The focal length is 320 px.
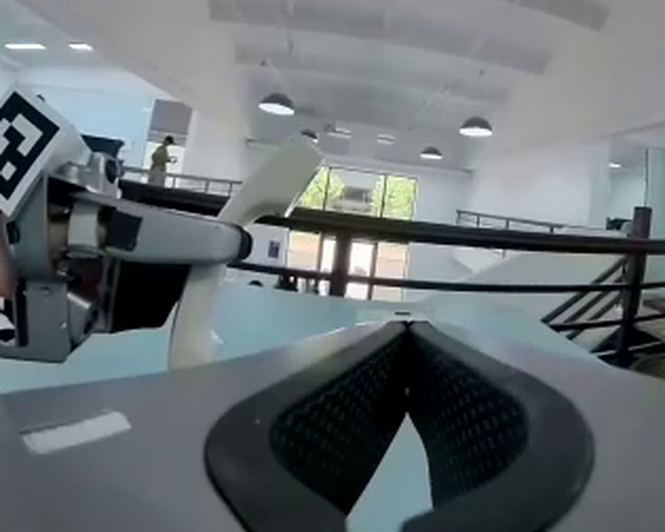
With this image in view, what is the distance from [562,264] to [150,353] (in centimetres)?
311.7

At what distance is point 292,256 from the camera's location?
866.2cm

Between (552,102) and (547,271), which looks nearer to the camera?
(547,271)

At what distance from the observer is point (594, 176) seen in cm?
323.2

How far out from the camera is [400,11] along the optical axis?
130.92 inches

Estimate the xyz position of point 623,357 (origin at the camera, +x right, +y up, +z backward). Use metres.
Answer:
(1.382, -0.570, -1.233)

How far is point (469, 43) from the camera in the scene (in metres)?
3.617

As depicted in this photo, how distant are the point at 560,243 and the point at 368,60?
4976 millimetres

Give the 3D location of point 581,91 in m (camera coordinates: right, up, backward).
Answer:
(3.311, 2.179, -2.985)

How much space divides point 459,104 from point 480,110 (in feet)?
1.649

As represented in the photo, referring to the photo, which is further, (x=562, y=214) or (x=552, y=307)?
(x=562, y=214)

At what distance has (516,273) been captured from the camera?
2562 millimetres

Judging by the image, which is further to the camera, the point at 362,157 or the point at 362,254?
the point at 362,254

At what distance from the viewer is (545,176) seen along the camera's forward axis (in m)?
4.185

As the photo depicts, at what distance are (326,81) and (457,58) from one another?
8.893 ft

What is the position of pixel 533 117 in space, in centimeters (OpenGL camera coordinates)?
(328.5, 233.4, -416.9)

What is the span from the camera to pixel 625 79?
7.233 ft

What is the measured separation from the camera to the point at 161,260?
186 mm

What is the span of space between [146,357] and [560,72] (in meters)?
5.427

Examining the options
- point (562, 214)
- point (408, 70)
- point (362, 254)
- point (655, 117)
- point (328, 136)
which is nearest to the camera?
point (655, 117)

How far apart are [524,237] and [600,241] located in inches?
15.71

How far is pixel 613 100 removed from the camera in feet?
8.114

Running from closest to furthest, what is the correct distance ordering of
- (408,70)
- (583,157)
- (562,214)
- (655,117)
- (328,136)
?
(655,117)
(583,157)
(562,214)
(408,70)
(328,136)
